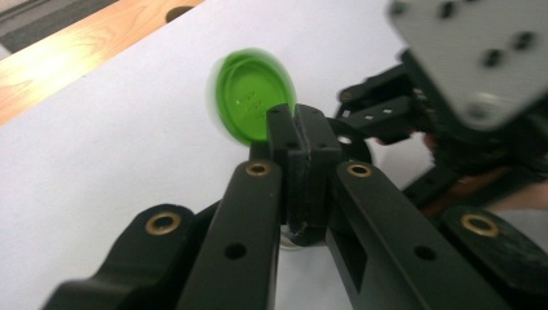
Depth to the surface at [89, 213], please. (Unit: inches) 7.7 in.
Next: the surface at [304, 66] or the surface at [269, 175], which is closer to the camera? The surface at [269, 175].
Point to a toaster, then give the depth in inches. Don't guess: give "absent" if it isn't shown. absent
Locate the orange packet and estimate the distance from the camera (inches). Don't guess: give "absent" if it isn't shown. absent
